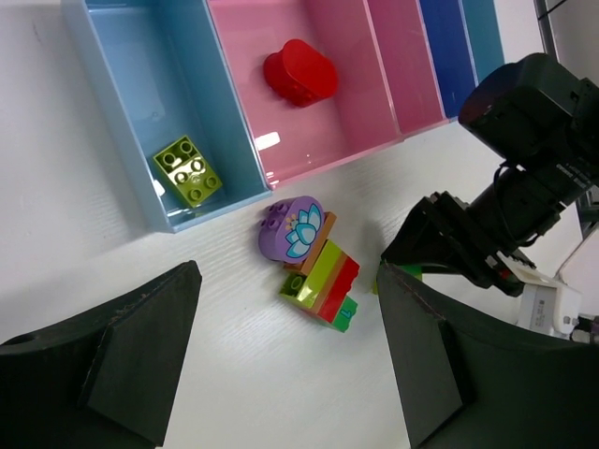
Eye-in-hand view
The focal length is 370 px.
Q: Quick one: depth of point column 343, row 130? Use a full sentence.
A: Point column 343, row 130 sits 38.5 cm from the camera.
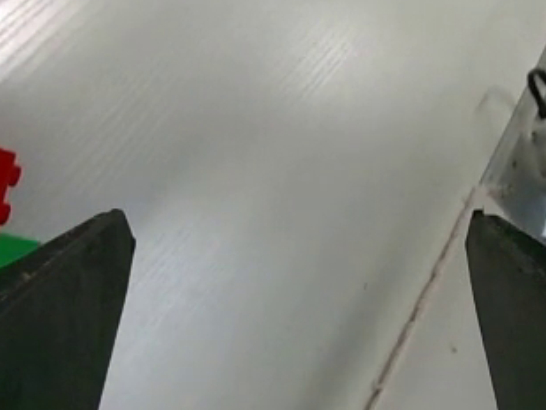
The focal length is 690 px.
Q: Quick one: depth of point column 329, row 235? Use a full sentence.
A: Point column 329, row 235 sits 42.6 cm from the camera.
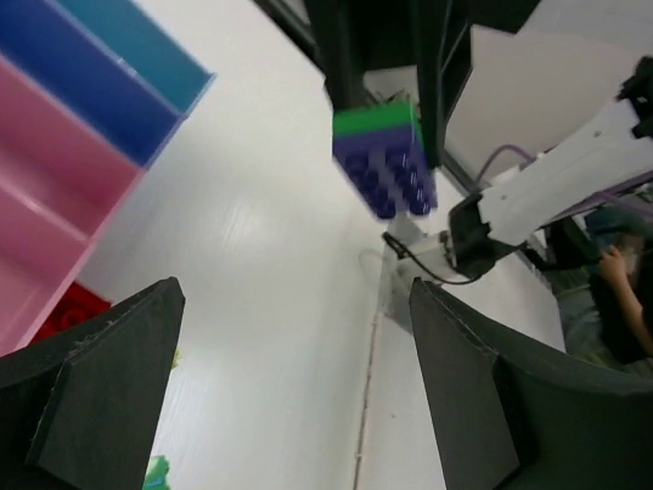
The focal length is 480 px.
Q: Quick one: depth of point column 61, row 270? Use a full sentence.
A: Point column 61, row 270 sits 31.5 cm from the camera.
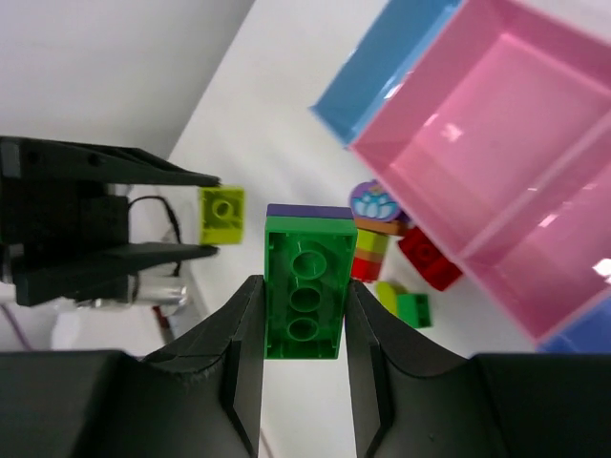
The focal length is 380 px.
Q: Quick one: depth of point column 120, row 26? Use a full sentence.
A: Point column 120, row 26 sits 64.5 cm from the camera.
